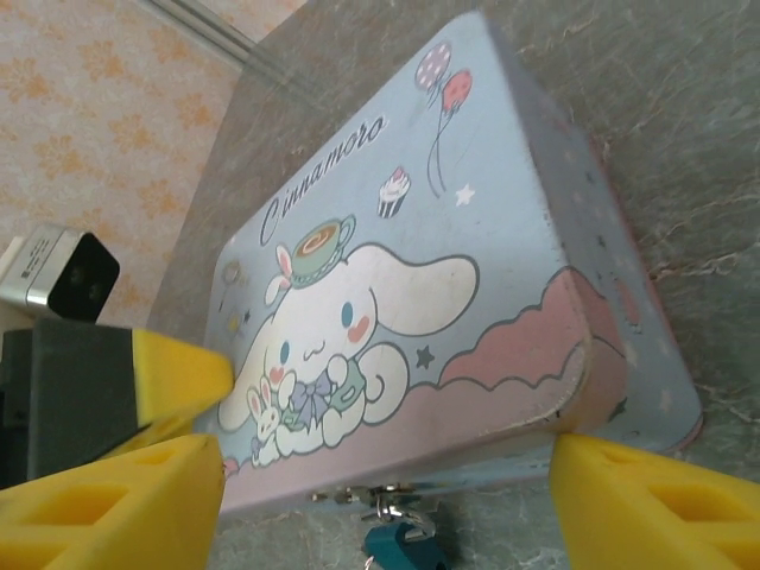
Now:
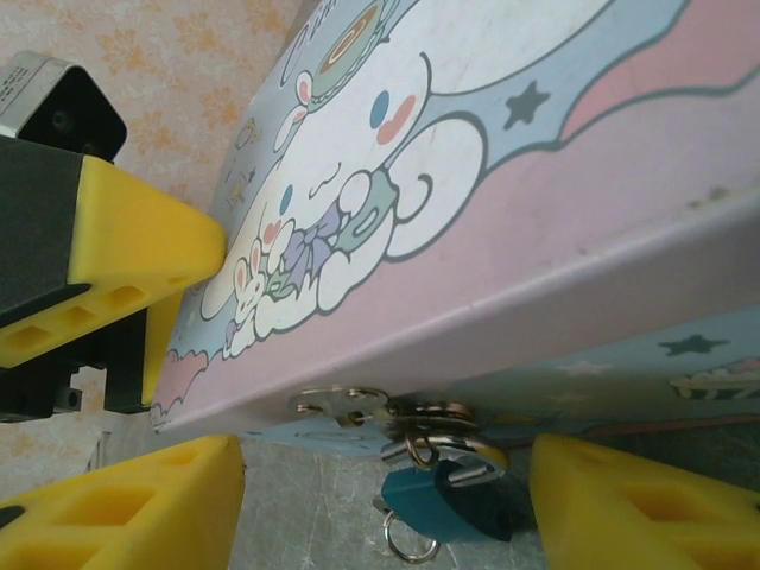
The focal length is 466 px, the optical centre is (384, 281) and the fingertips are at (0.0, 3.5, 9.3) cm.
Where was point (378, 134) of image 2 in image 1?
[348, 333]
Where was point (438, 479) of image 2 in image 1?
[398, 536]
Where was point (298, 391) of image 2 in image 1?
[315, 491]
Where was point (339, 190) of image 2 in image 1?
[326, 363]
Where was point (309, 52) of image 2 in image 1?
[283, 228]
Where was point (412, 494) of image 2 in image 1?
[383, 545]
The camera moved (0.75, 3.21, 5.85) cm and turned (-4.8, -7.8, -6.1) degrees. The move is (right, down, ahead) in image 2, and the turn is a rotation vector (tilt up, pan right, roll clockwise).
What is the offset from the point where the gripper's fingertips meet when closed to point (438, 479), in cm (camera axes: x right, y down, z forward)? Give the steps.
Match in image 1: (398, 536)
Lens distortion: too large to triangulate
Estimated depth ≈ 9.7 cm
Right of the camera = (x - centre x) · depth / focal length = (438 - 384) · 9.7 / 466 = 1.1 cm
Down from the camera = (y - centre y) · depth / focal length = (479 - 281) · 9.7 / 466 = 4.1 cm
From the fingertips = (right, down, depth) - fingertips = (1.1, 4.1, 9.7) - (0.0, 3.5, 9.3) = (1.1, 0.6, 0.4) cm
Between the fingers? yes
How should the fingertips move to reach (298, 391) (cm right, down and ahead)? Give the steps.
Match in image 1: (315, 491)
Lens distortion: small
Without the rotation = (315, 491) rotated by (4.8, 7.8, 6.1) degrees = (361, 438)
Parallax in x = 361 - 298 = 63 px
Pixels from centre = 361 - 384 = -23 px
Depth = (focal length · move right - pixels from centre · move ahead) / parallax = (466 · 0.75 - (-23) · 5.85) / 63 = (349.5 - (-134.55)) / 63 = 484.05 / 63 = 7.7 cm
Right of the camera = (x - centre x) · depth / focal length = (298 - 384) · 7.7 / 466 = -1.4 cm
Down from the camera = (y - centre y) · depth / focal length = (391 - 281) · 7.7 / 466 = 1.8 cm
From the fingertips = (right, down, depth) - fingertips = (-1.4, 1.8, 7.7) - (0.0, 3.5, 9.3) = (-1.4, -1.7, -1.6) cm
Between the fingers? no
